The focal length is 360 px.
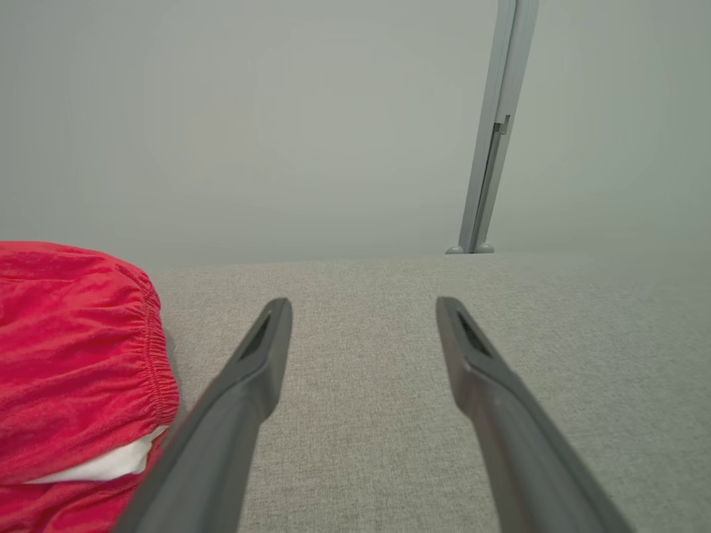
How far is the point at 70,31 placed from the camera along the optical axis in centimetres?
55.0

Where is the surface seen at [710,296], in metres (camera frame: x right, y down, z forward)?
(0.395, 0.033, 0.370)

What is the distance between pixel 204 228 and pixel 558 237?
29.98 inches

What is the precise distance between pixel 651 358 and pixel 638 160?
2.103ft

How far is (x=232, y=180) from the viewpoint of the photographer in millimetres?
681

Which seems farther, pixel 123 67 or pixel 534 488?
pixel 123 67

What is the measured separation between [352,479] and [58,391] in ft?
0.528

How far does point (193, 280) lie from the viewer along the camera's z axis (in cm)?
41.4

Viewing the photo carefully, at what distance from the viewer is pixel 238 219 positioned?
2.352ft

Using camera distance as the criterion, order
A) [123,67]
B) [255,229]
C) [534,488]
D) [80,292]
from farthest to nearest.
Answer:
[255,229] → [123,67] → [80,292] → [534,488]

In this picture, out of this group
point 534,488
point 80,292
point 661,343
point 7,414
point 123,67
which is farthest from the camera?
point 123,67

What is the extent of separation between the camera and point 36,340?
196 mm

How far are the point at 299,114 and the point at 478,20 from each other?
33.1cm

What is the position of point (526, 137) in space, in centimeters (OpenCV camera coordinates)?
(33.5, -25.3, 69.5)

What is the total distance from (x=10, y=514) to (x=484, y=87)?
755 mm

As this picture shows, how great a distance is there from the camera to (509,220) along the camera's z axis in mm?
781

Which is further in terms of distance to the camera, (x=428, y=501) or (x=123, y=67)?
(x=123, y=67)

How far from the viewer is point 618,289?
14.94 inches

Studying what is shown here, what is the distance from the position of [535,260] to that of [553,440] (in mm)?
438

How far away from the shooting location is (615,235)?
812 mm

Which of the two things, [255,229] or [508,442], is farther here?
[255,229]

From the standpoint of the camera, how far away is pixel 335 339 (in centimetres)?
30.6

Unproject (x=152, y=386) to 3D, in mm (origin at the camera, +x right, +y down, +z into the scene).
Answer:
(-117, 69, 209)
